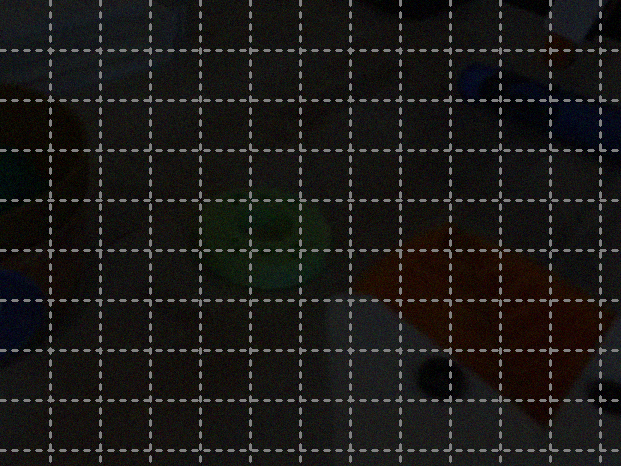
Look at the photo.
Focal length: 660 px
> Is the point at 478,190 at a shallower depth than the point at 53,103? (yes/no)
No.
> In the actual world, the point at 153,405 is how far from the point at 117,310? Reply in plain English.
Estimated: 2.8 inches.
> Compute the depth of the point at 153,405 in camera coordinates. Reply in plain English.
Roughly 13.2 inches.
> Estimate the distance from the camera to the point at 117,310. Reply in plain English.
About 15.1 inches.
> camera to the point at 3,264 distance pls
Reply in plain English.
I'd estimate 11.6 inches.
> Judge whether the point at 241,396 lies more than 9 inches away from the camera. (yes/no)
Yes.
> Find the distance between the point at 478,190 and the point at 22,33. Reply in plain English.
Roughly 15.6 inches in a straight line.
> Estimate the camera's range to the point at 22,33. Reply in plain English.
Around 21.3 inches.
